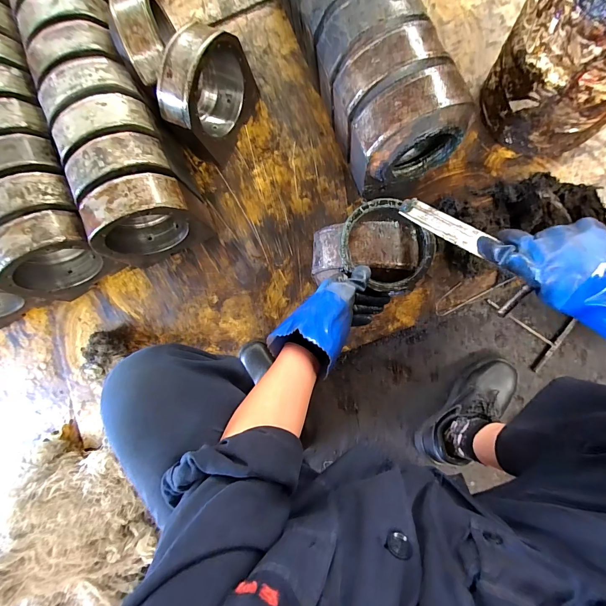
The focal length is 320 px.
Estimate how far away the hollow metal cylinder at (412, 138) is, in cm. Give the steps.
Endpoints: (351, 175), (465, 85)
True size ≈ 30.3 cm
Size in pixels = √((465 - 351)² + (175 - 85)²) = 145 px
Depth = focal length × true size / size in pixels = 320 × 30.3 / 145 = 66.9 cm
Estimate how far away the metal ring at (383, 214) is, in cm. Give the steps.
Endpoints: (390, 198), (390, 295)
True size ≈ 16.4 cm
Size in pixels = 295 - 198 = 97 px
Depth = focal length × true size / size in pixels = 320 × 16.4 / 97 = 54.1 cm
